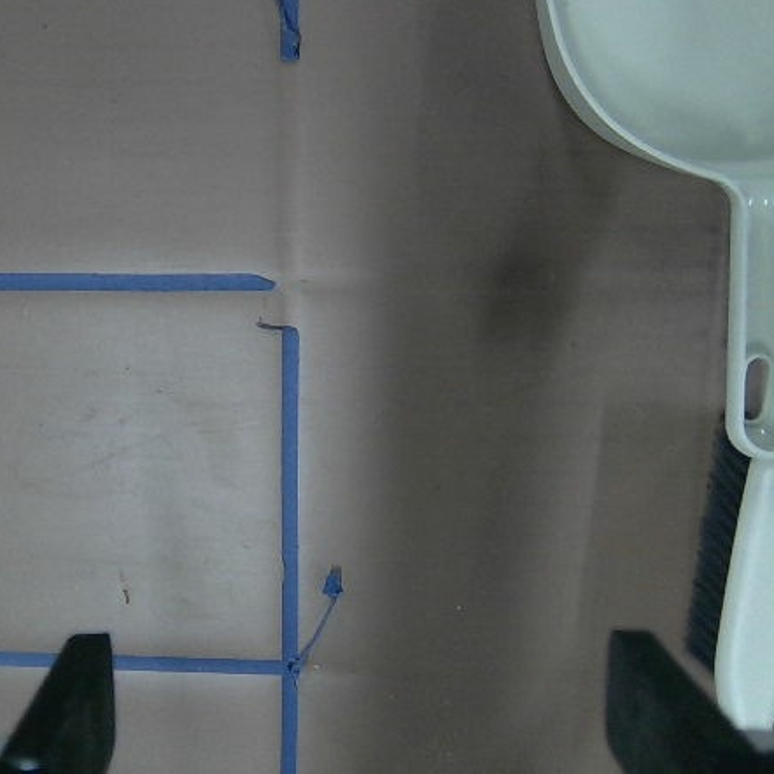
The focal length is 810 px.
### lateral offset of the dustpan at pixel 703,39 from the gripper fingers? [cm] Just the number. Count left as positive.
-20.0

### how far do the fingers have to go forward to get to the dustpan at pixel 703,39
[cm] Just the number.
30.1

